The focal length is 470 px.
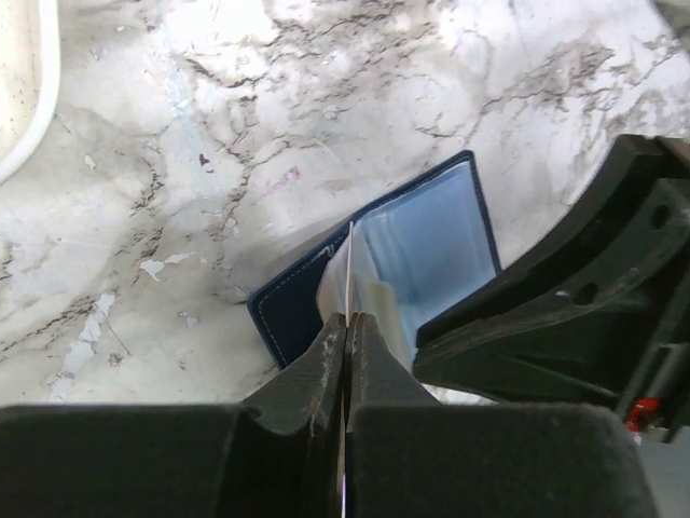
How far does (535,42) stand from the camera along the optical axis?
0.887 ft

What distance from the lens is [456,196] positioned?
25.6 centimetres

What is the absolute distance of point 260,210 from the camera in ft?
0.670

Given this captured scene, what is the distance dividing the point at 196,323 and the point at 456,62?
18.3 cm

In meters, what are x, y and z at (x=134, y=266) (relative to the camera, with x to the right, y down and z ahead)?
(-0.080, 0.003, 0.183)

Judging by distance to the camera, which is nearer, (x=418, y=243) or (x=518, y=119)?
(x=418, y=243)

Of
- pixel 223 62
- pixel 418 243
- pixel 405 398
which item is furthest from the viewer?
pixel 418 243

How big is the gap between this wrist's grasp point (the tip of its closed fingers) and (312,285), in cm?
7.6

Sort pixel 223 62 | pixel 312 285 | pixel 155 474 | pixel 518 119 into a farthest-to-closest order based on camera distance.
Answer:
pixel 518 119 → pixel 312 285 → pixel 223 62 → pixel 155 474

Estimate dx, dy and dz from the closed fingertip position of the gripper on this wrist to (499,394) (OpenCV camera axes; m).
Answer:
(0.060, 0.035, 0.037)

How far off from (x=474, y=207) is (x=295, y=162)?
4.42 inches

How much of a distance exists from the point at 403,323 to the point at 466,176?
0.090 metres

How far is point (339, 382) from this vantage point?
0.302 ft

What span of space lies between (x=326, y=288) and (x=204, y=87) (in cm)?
9.9

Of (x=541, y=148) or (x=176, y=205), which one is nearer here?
(x=176, y=205)

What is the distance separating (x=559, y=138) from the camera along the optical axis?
0.977ft

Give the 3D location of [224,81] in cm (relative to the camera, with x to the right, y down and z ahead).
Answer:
(-4.7, -6.9, 18.7)

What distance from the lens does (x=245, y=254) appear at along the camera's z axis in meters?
0.204

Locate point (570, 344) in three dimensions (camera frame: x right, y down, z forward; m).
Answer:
(0.082, 0.031, 0.163)

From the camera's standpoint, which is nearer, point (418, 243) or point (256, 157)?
point (256, 157)

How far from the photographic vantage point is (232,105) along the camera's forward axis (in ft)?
0.624

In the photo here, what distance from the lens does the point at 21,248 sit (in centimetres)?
16.4

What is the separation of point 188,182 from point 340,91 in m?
0.079

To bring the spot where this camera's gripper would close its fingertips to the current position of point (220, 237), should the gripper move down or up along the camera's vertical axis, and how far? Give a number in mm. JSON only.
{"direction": "up", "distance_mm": 29}

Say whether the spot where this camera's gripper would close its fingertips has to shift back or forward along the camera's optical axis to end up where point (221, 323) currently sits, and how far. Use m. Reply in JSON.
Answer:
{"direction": "forward", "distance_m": 0.056}

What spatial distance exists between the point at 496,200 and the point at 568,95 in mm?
91

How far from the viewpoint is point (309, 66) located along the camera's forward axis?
0.203 m
